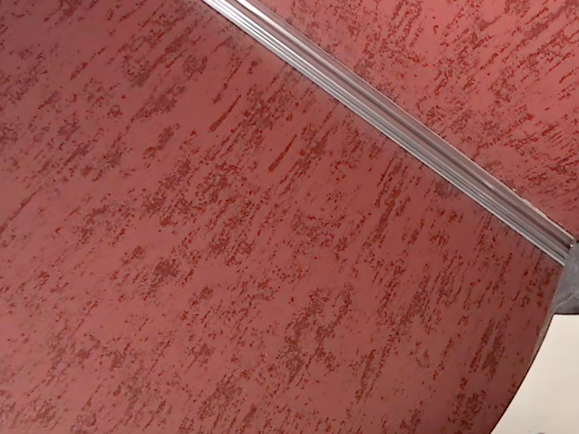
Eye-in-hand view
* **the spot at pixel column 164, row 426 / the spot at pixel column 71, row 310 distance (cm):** 15.8
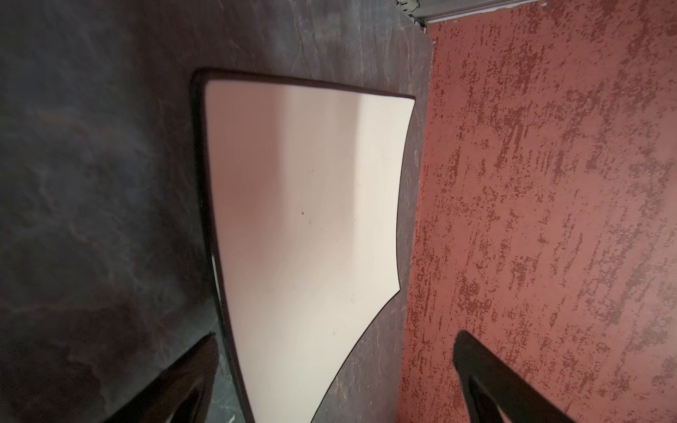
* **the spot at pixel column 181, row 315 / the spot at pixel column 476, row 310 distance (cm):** 48.7
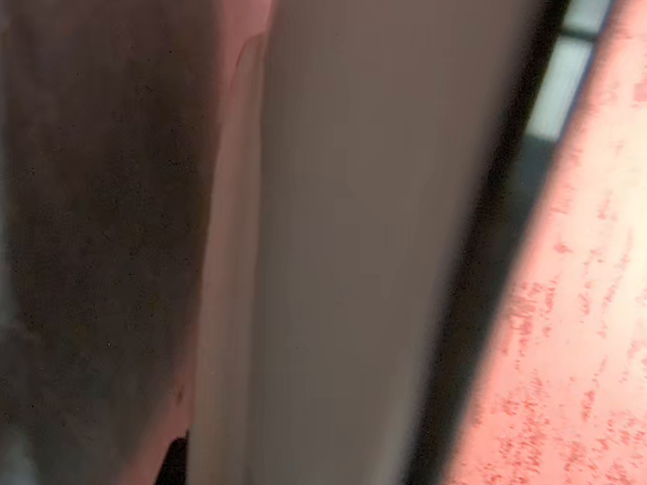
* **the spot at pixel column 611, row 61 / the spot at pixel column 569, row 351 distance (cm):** 20.3
